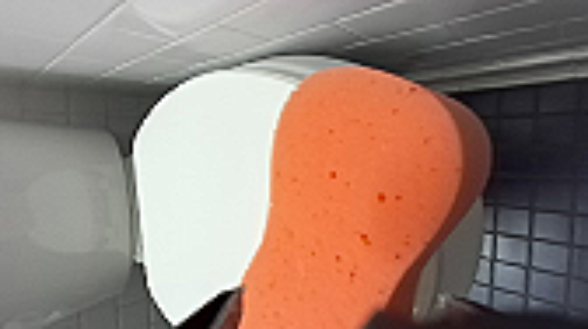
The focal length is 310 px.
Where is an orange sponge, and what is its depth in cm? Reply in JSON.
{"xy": [379, 166], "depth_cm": 14.9}
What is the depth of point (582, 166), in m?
0.47
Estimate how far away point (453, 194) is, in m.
0.13
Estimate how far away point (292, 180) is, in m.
0.19
